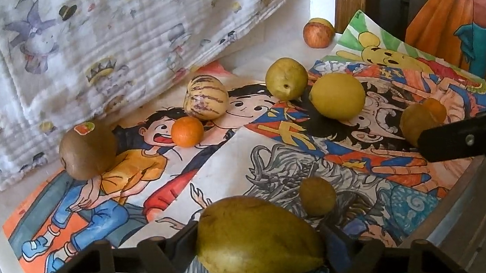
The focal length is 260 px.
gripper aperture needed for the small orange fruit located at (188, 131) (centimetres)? 3.3
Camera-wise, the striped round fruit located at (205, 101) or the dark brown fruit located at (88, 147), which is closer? dark brown fruit
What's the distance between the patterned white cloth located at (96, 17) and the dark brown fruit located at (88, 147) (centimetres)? 12.5
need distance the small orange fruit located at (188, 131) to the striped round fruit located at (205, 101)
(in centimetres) 4.2
